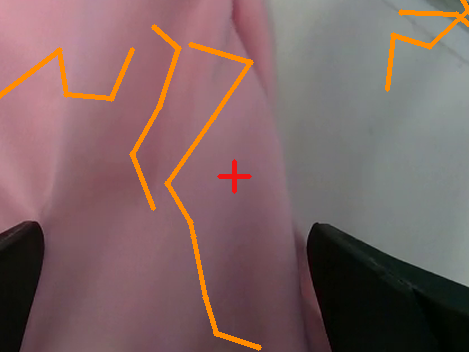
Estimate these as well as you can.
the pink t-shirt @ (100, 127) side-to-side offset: left: 0.9 in
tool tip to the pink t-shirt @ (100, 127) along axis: 1.1 in
